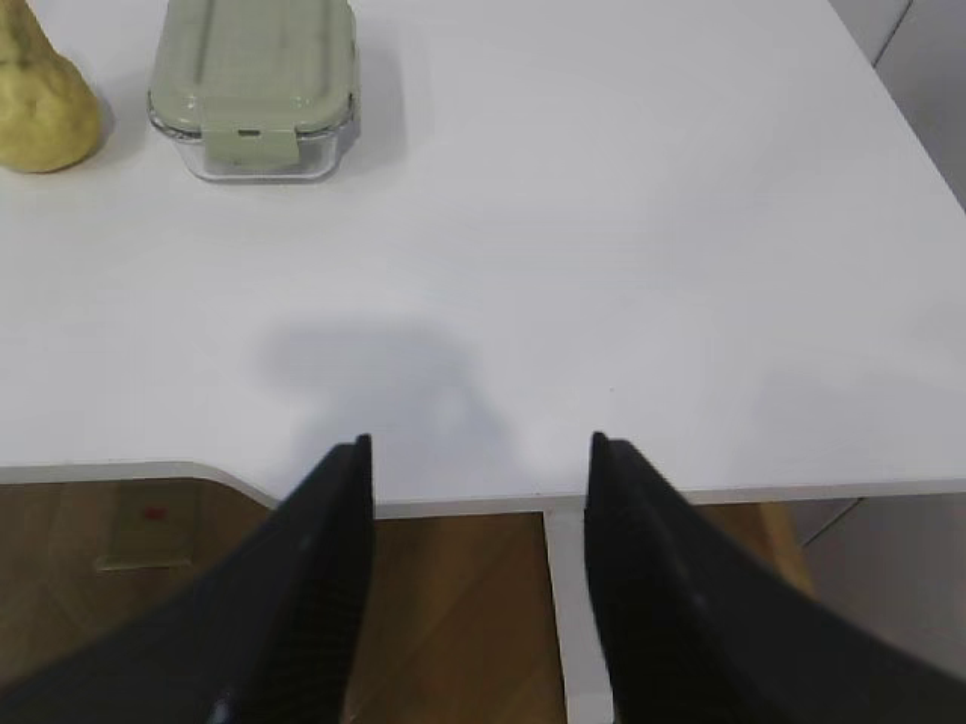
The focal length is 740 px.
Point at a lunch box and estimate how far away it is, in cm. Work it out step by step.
Position in the image: (254, 83)
Opposite edges: (148, 92), (358, 92)
Apparent size = 358 − 148 = 210 px
Actual size ≈ 10.5 cm
Distance = focal length × actual size / apparent size = 740 × 10.5 / 210 = 37.0 cm
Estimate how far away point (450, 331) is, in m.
0.38
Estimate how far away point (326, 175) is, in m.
0.43
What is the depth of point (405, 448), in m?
0.34
